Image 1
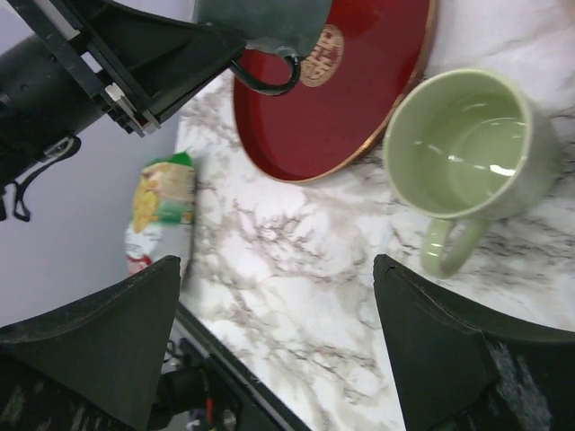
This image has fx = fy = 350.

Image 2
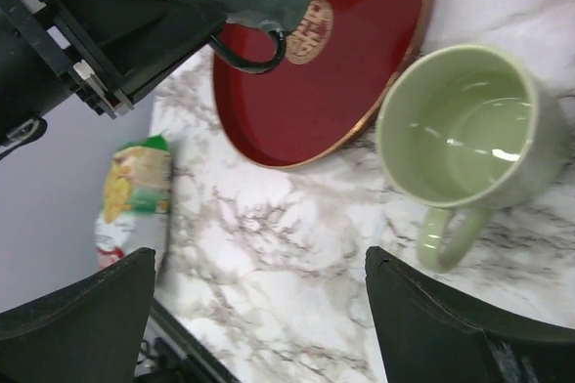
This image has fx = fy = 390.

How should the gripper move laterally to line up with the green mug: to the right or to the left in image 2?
right
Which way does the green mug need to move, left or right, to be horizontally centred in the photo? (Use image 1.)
left
